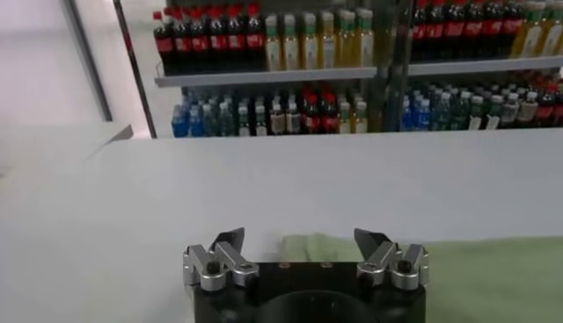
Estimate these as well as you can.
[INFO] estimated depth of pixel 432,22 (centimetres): 107.3
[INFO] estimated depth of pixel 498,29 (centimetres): 107.7
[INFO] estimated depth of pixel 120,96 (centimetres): 189.2
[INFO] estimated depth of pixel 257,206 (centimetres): 29.3
